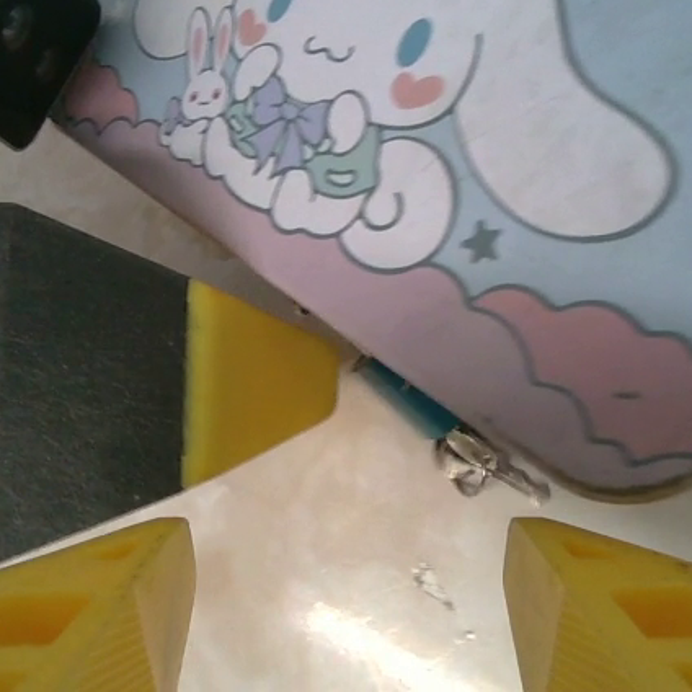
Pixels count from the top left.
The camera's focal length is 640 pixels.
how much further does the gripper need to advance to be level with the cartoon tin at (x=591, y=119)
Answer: 1.9 centimeters
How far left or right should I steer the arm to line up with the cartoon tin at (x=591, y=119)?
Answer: 3.2 centimeters right
